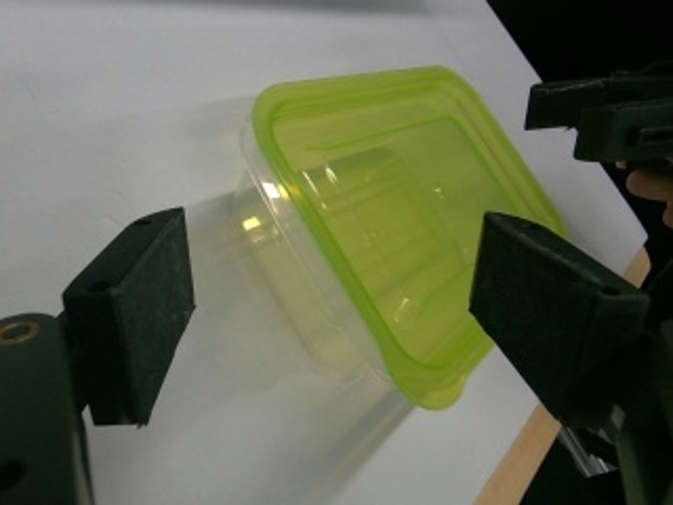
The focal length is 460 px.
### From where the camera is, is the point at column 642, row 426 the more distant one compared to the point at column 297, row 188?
no

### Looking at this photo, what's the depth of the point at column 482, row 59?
0.410 metres

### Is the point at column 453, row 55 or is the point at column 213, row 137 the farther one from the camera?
the point at column 453, row 55

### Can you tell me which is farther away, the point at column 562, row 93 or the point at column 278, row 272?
the point at column 562, row 93

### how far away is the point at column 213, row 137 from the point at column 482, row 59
0.309 metres

